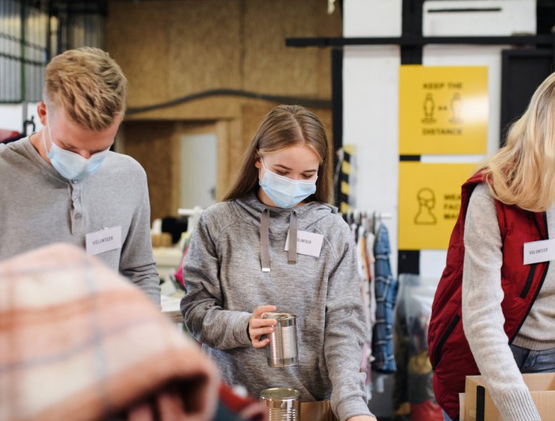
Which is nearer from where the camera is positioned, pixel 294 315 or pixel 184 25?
pixel 294 315

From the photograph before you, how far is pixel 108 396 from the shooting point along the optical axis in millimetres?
506

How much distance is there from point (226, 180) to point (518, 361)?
8478mm

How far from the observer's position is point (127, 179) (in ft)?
5.98

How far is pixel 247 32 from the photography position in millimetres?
10143

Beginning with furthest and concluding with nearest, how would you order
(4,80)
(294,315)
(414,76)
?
(4,80) → (414,76) → (294,315)

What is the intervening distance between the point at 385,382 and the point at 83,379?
4.01 metres

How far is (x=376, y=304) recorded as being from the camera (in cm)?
375

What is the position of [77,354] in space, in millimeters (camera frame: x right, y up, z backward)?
(-155, -112, -520)

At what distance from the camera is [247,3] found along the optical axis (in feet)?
33.4

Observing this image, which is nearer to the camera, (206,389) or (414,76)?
(206,389)

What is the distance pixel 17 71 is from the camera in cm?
1000

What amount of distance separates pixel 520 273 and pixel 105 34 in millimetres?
9946

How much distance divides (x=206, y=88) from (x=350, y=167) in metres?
6.47

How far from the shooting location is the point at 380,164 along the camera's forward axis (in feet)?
14.0

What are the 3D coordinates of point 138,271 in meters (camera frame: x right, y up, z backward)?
(-0.39, -0.17, -1.87)

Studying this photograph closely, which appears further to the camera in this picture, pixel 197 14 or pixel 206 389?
pixel 197 14

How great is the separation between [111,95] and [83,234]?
39cm

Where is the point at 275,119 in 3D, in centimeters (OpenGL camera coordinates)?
(0, 25, -186)

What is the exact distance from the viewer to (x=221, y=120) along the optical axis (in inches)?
404

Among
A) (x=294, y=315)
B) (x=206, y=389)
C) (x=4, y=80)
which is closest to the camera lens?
(x=206, y=389)

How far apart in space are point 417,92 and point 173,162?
6.80 metres

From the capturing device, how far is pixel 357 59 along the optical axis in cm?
424
